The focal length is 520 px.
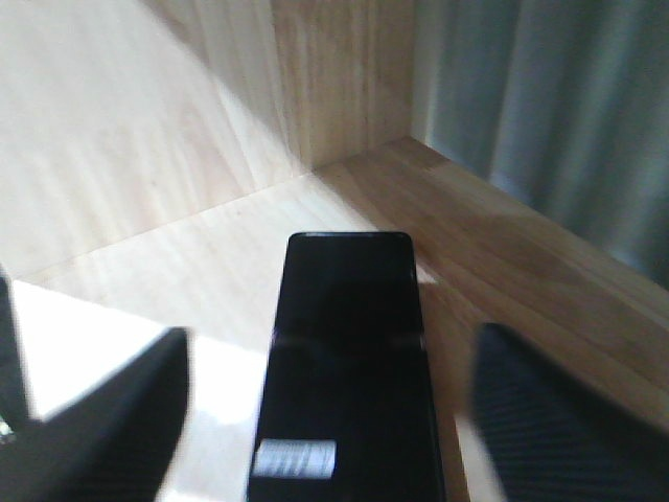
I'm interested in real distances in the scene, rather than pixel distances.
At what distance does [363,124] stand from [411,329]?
190 mm

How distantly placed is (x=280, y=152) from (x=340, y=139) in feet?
0.170

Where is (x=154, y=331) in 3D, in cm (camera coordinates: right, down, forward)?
(-9.7, 5.2, 27.9)

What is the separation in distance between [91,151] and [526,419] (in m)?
0.276

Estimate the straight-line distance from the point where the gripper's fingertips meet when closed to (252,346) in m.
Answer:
0.115

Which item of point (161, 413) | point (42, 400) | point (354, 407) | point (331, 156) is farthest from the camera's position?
point (331, 156)

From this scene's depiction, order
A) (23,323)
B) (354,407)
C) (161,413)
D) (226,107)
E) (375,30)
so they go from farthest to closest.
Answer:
(375,30)
(226,107)
(23,323)
(354,407)
(161,413)

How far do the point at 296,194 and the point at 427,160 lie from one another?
109 mm

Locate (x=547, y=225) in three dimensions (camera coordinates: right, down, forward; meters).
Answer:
(0.138, -0.005, 0.335)

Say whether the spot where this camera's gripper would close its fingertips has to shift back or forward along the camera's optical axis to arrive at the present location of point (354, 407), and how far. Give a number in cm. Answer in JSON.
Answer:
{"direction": "forward", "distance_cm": 10.9}

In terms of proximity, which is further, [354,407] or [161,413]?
[354,407]

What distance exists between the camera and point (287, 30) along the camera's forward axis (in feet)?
1.054

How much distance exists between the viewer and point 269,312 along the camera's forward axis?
0.285 metres

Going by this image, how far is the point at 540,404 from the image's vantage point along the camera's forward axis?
8.1 cm

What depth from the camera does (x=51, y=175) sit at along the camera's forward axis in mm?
285

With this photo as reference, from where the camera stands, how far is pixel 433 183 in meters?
0.378

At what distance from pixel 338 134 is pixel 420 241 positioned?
0.367ft

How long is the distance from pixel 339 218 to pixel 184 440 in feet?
0.612

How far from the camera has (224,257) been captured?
1.053ft

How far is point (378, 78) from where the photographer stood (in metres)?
0.382

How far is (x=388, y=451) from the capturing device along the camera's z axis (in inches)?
8.34

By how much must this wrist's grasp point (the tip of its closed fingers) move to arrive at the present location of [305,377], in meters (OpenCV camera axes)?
(-0.013, 0.038, 0.123)

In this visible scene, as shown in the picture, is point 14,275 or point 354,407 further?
point 14,275

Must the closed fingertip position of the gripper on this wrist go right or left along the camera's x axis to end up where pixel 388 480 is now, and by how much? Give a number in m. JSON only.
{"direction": "right", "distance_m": 0.021}

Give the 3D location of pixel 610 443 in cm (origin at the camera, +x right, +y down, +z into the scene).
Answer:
(3.6, 2.7, 6.8)

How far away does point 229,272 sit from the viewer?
311 millimetres

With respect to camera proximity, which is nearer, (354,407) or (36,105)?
(354,407)
